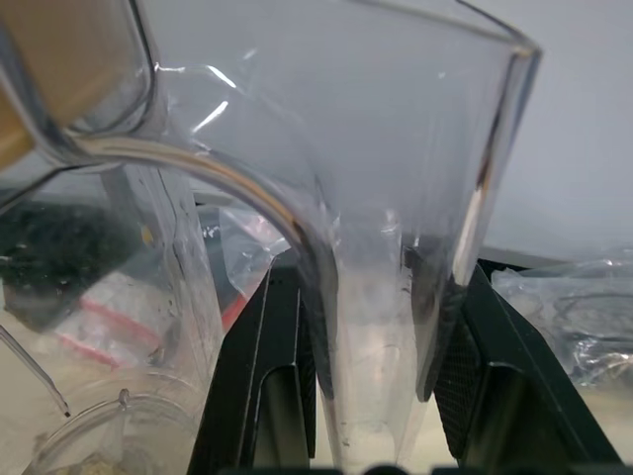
> Depth of the spot at pixel column 507, row 317 from the viewer? Answer in cm.
Estimated at 7.0 cm.
> How far does the camera sit from the spot at pixel column 486, row 317? Answer in cm.
Close to 6.6 cm.
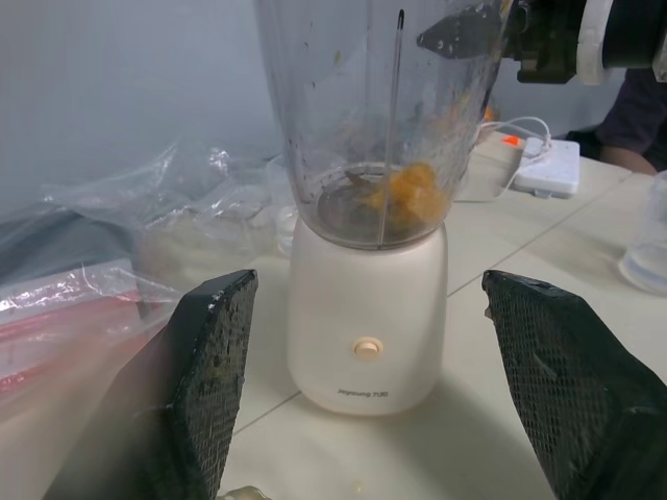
> Depth of the spot at pixel column 402, row 271 from the viewer? Answer in cm.
Estimated at 26.7 cm.
> How far does the camera sit from the spot at pixel column 573, row 304? Answer in cm.
Close to 7.3 cm.
